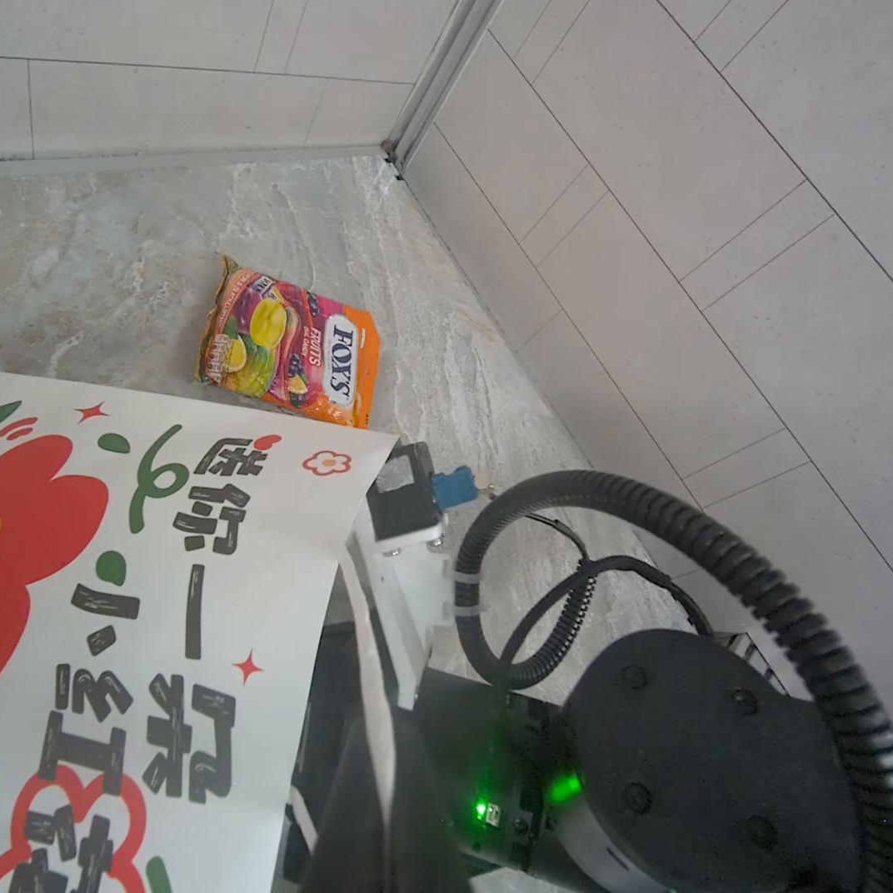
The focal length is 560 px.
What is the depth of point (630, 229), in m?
0.620
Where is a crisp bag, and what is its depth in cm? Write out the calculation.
Position in the image: (291, 349)
Edge pixels: (209, 317), (376, 371)
Size in the image = sqrt((376 - 209)^2 + (371 - 317)^2) = 176 px
True size ≈ 16.7 cm
Depth = focal length * true size / size in the image = 560 * 16.7 / 176 = 53.1 cm
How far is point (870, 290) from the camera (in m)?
0.490
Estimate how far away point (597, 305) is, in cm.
67.3
